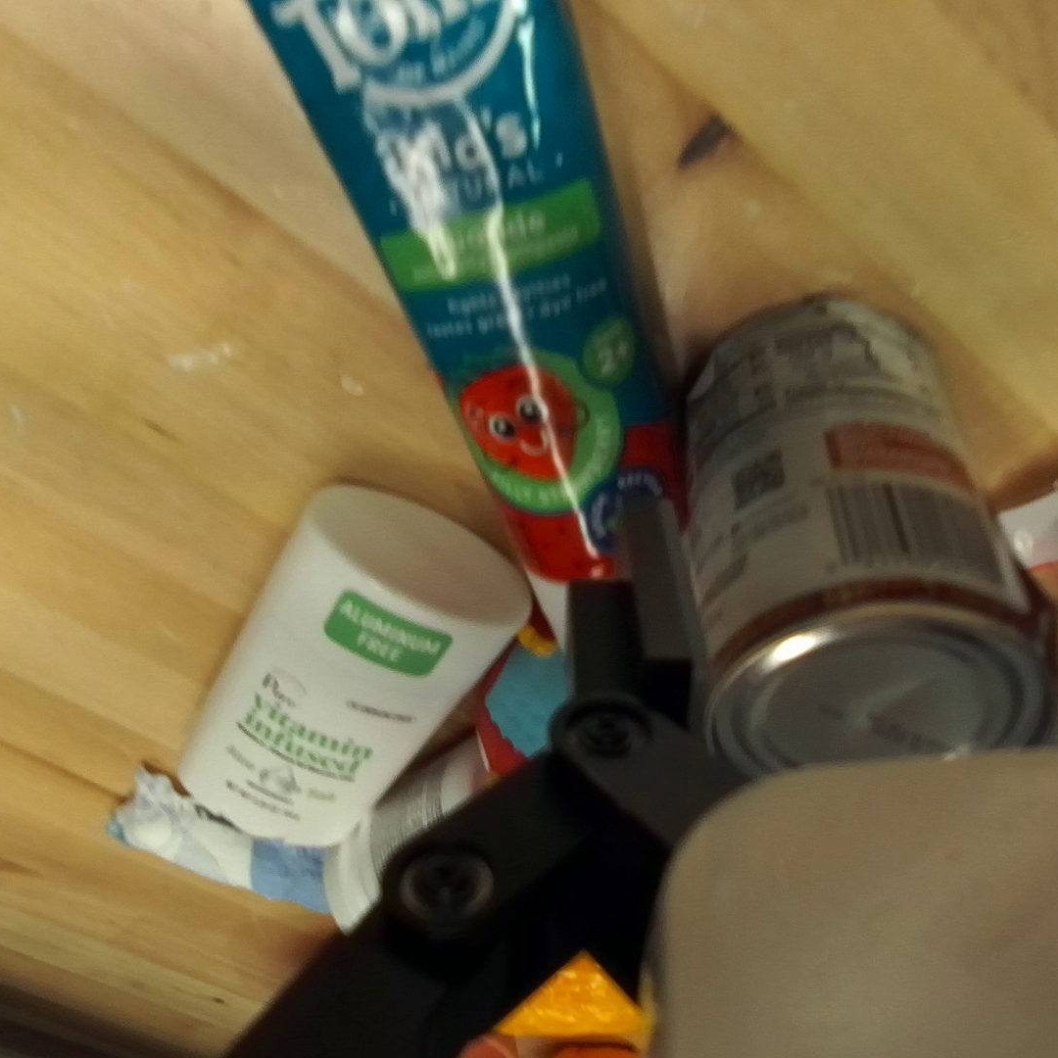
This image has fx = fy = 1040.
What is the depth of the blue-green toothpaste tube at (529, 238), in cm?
17.6
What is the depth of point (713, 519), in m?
0.175
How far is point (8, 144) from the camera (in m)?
0.194
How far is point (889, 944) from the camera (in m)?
0.066
